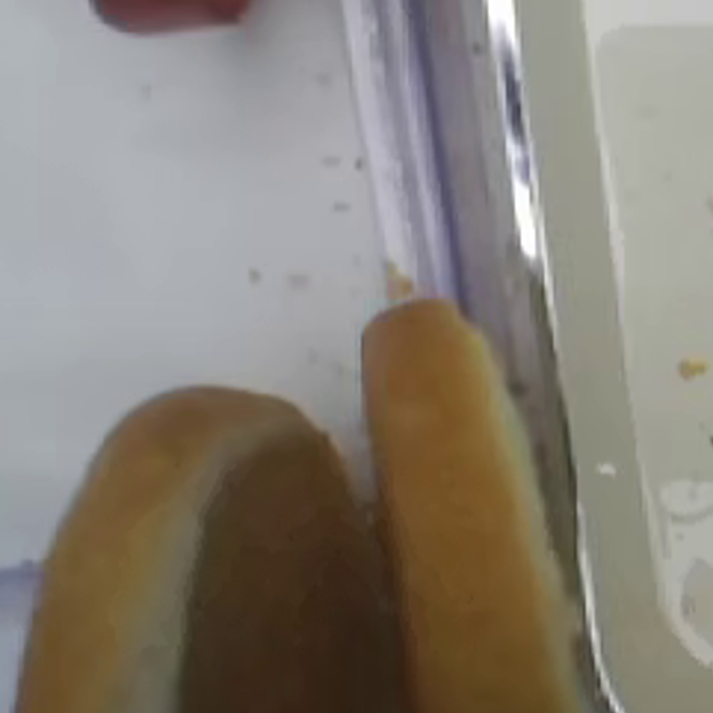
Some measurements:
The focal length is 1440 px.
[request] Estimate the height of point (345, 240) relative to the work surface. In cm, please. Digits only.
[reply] 0.0
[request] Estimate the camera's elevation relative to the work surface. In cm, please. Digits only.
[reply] 20.9
